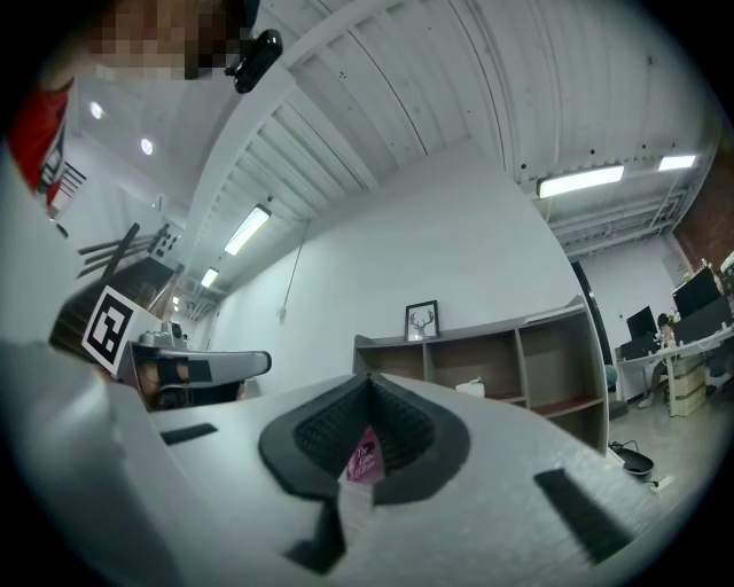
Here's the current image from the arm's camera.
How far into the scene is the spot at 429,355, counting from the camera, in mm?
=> Close to 590 mm.
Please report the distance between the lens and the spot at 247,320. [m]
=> The depth is 2.058 m.
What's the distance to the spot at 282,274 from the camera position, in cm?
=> Looks like 189.4 cm.
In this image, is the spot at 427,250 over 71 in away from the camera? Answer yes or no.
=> no
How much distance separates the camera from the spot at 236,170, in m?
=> The depth is 1.413 m.
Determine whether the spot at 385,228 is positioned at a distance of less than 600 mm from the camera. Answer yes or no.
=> no
